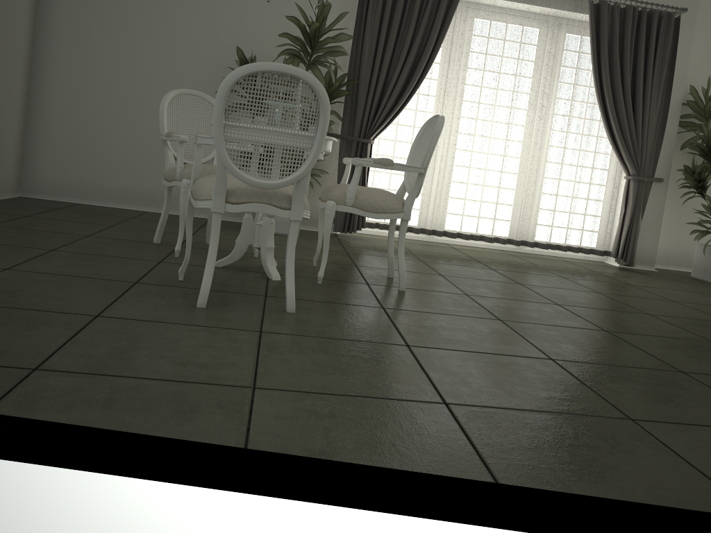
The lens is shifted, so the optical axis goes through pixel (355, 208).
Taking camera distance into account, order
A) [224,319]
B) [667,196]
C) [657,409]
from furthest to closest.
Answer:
1. [667,196]
2. [224,319]
3. [657,409]

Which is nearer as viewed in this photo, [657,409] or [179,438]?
[179,438]

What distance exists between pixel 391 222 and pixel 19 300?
7.17 feet

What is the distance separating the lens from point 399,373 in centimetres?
211

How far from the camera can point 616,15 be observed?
596 cm

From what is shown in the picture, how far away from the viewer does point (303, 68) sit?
5.90 m

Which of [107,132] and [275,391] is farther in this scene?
[107,132]

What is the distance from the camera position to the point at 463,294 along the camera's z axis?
372 cm

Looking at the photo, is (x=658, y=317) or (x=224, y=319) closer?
(x=224, y=319)

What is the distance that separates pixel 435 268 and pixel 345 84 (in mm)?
2009

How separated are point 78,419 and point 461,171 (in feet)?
16.4

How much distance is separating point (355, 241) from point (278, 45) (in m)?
1.86

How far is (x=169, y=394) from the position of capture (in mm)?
1681

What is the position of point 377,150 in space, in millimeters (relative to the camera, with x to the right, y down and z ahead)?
(214, -570, 5992)

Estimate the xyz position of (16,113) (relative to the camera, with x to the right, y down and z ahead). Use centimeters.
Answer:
(-301, -85, 545)

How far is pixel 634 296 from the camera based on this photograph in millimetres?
4525

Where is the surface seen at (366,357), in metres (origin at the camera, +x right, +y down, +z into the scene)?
(0.04, 0.54, 2.24)

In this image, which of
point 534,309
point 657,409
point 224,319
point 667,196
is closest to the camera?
point 657,409

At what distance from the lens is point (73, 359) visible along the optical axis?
1.85 metres

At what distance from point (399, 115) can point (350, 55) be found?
77 cm

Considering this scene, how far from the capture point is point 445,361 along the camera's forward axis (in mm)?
2309

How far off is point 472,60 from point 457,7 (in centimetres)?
52

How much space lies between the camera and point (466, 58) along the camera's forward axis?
5994mm
